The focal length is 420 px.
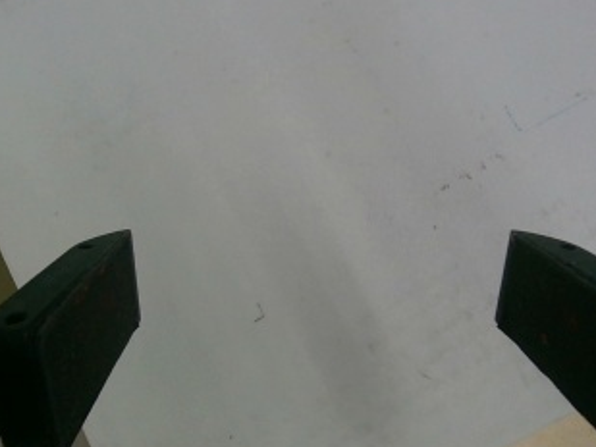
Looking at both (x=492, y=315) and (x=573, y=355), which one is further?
(x=492, y=315)

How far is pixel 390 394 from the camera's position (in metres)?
0.195

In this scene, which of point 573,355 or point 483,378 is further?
point 483,378

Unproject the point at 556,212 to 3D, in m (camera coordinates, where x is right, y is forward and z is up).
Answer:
(0.121, 0.201, 0.005)

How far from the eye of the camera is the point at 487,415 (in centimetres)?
19.4

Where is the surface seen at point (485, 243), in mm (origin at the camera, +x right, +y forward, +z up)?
(87, 200, -10)

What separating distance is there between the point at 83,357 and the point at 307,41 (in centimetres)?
18.4

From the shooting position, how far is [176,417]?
0.195 meters

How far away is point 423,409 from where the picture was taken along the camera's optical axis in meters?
0.194

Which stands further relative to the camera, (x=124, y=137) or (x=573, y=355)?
(x=124, y=137)

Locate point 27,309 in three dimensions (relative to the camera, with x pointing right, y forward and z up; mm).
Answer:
(-41, 61, -13)

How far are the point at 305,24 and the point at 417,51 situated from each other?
5.7 centimetres

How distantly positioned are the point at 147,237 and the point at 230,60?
0.097m

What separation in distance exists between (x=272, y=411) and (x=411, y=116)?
0.509 ft

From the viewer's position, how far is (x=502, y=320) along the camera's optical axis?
102 millimetres

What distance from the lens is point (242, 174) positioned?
0.204 m

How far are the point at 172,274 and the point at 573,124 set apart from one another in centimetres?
20.5

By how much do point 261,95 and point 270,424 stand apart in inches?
6.23

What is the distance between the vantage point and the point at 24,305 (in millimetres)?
62

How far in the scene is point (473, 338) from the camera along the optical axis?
0.646 ft

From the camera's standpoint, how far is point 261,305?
0.652 feet
